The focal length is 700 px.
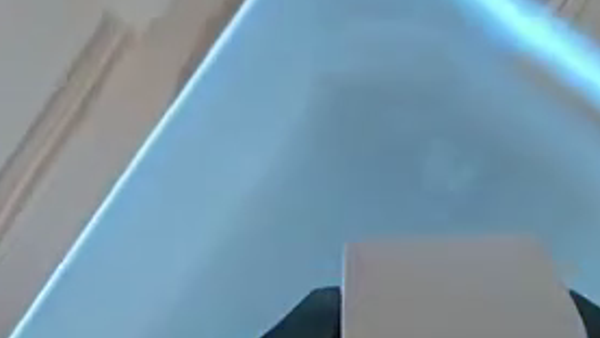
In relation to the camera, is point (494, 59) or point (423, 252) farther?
point (494, 59)

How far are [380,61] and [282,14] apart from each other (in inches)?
1.20

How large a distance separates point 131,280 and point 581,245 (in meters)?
0.129

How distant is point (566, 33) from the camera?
19.3 centimetres

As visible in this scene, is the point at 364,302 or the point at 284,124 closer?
the point at 364,302

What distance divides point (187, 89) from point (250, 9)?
0.029 metres

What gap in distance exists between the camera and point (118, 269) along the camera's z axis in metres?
0.206

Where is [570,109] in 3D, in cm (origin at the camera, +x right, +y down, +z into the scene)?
(7.7, -1.7, 19.3)

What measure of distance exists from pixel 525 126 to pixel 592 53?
0.028 meters

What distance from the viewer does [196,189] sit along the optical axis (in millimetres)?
204

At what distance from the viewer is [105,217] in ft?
0.679

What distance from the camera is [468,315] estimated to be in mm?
86

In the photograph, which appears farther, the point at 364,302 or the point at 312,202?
the point at 312,202

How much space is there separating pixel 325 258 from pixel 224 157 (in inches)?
1.60

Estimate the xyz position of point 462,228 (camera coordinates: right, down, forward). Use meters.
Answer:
(0.046, 0.017, 0.196)

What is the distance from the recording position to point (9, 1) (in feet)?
0.688

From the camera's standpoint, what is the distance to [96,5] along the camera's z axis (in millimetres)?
207

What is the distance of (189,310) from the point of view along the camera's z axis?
0.671 feet

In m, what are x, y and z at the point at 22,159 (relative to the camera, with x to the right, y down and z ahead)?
(-0.078, -0.002, 0.209)

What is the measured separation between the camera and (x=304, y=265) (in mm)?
201
